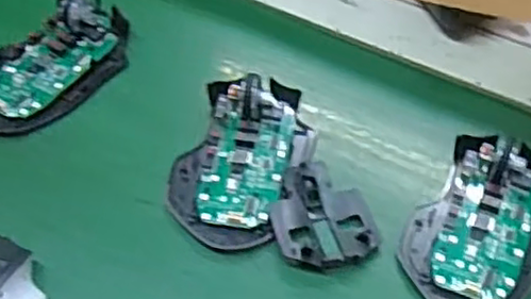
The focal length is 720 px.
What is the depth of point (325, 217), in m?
0.39
